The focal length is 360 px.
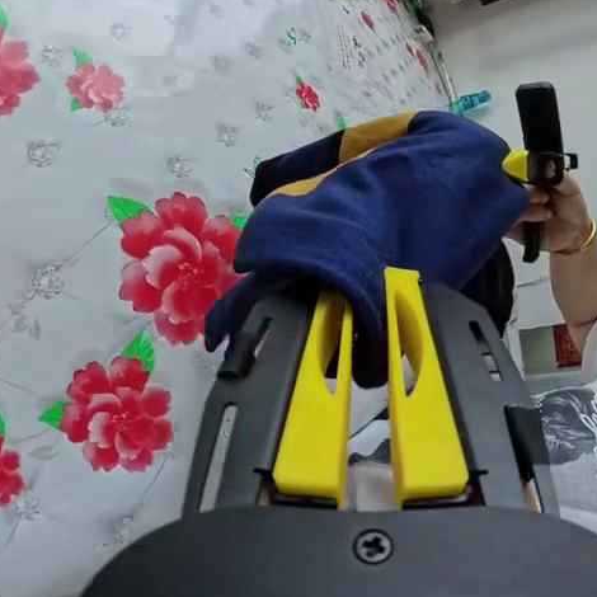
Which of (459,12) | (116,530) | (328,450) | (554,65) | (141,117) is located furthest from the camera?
(459,12)

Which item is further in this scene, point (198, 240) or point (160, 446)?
point (198, 240)

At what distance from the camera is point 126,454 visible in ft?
1.315

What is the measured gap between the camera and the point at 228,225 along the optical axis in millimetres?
573

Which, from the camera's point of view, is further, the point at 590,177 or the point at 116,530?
the point at 590,177

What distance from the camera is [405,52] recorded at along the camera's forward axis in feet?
4.584

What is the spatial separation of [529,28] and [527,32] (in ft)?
0.089

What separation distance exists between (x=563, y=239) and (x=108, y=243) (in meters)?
0.548

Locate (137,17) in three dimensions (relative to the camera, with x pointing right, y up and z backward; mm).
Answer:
(-300, 449, -463)

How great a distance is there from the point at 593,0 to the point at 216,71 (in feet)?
7.125

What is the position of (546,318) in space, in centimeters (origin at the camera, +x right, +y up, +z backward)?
(137.6, -13.5, -168.0)

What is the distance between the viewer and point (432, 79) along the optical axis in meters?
1.612

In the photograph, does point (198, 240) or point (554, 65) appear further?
point (554, 65)

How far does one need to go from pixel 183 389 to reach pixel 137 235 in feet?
0.690

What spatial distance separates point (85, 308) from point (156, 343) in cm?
10.2

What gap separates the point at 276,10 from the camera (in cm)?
73.0

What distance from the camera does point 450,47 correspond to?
5.775ft

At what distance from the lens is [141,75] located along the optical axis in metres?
0.474

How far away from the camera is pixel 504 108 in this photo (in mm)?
1630

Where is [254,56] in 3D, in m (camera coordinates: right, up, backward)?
(-0.118, 0.504, -0.660)

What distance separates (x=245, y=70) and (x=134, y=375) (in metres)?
0.590

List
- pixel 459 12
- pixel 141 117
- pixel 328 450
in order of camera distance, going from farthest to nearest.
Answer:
1. pixel 459 12
2. pixel 141 117
3. pixel 328 450

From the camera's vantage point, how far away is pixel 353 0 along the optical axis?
107.6 cm
